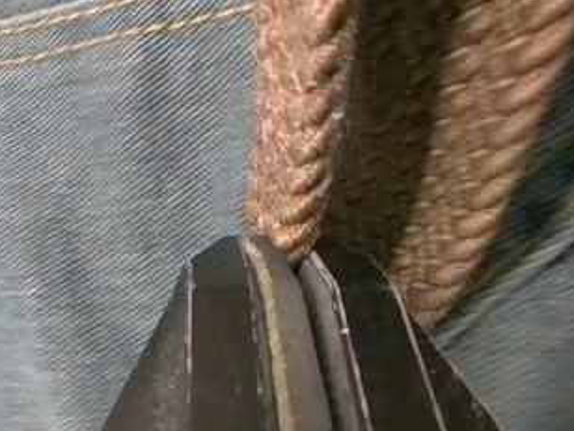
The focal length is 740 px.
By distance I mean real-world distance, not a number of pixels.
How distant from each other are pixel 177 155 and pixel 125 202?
14 millimetres

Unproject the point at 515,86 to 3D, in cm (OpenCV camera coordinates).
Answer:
(2.5, -1.4, 8.2)

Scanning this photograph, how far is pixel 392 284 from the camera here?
0.255 ft

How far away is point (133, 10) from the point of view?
13.3 cm

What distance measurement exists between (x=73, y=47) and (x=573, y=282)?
0.10 meters

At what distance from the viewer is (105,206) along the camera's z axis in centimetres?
13.9

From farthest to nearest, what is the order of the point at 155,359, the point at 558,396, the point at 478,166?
the point at 558,396
the point at 478,166
the point at 155,359

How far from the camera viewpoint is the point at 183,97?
0.433 ft

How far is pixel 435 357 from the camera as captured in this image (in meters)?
0.07

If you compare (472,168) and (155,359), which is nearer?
(155,359)

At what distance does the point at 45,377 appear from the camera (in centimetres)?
14.7

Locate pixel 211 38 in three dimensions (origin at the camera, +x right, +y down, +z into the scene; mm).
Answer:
(-14, -32, 129)

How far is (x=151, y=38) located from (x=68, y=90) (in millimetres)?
21

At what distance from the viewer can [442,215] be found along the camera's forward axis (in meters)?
0.10

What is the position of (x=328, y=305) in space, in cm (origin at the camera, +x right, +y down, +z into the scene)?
(0.4, 0.9, 7.4)

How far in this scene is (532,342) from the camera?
0.11m

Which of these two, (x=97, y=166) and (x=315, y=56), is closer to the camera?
(x=315, y=56)

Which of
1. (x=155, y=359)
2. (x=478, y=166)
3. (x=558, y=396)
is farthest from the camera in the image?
(x=558, y=396)

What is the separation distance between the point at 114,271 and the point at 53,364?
26 millimetres

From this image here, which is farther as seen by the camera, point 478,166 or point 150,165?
point 150,165

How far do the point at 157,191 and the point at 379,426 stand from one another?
83 mm

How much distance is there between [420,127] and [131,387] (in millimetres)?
47

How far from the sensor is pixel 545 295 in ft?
0.36
